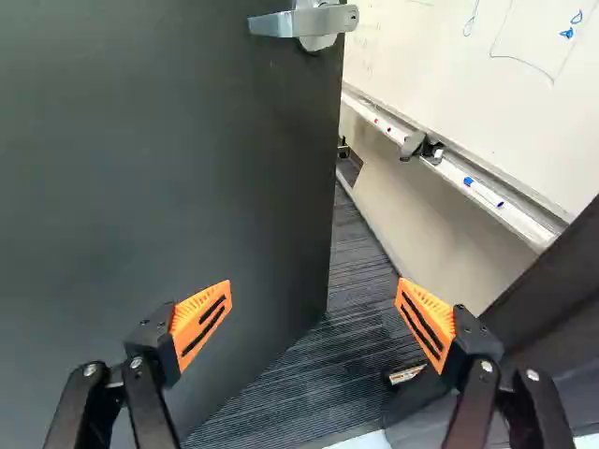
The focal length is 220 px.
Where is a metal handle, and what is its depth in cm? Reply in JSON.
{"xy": [314, 22], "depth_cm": 25.5}
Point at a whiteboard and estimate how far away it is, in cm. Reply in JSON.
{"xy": [498, 75], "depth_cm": 49.7}
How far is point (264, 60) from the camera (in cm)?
30.0
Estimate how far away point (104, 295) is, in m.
0.318
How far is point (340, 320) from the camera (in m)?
1.017
